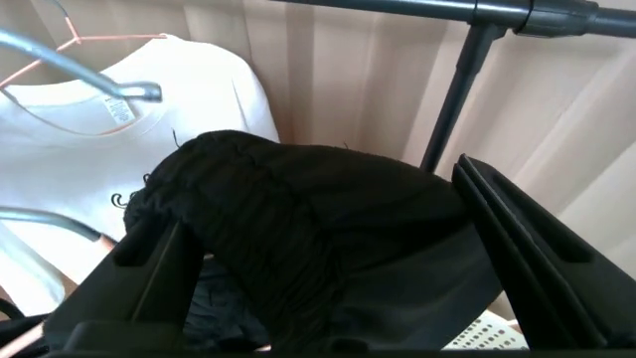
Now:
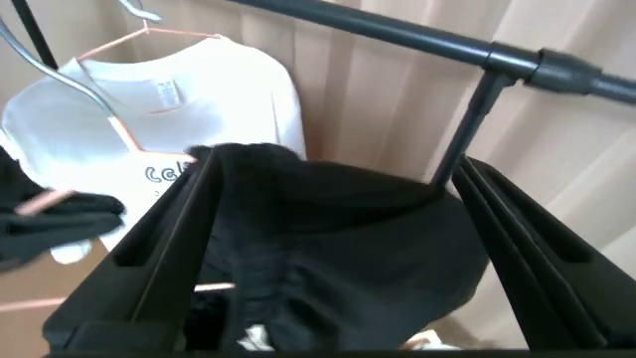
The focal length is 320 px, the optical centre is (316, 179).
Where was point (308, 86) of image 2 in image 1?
[270, 74]
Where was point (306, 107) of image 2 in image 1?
[272, 98]
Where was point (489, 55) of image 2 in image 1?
[475, 6]
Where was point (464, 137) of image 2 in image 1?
[456, 103]
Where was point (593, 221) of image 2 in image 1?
[575, 163]
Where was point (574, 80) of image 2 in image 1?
[570, 19]
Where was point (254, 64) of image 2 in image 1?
[209, 59]
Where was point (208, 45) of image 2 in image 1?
[154, 47]
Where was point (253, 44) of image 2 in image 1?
[203, 38]
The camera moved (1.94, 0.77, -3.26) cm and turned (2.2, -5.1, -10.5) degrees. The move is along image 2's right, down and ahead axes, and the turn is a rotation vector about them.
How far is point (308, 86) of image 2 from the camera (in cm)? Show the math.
In image 1: (270, 74)
Lens distortion: small
Corrected for the turn = (270, 74) rotated by (-2.2, 5.1, 10.5) degrees = (317, 84)
Disparity in x = 317 - 308 = 9 px, too small to triangulate
Estimated depth ≈ 65.7 cm
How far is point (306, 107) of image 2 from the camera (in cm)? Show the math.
In image 1: (272, 98)
Lens distortion: small
Corrected for the turn = (272, 98) rotated by (-2.2, 5.1, 10.5) degrees = (315, 107)
Disparity in x = 315 - 306 = 9 px, too small to triangulate
Estimated depth ≈ 69.9 cm
